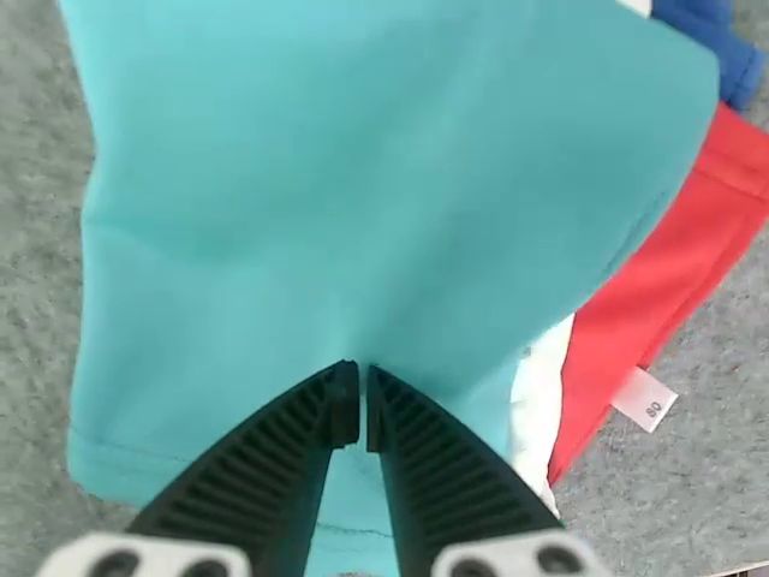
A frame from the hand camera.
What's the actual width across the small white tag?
0.017m

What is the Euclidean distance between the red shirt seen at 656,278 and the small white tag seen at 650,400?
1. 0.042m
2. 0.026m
1

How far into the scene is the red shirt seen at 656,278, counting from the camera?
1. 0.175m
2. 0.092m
1

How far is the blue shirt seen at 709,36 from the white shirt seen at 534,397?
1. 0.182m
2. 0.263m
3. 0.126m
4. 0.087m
3

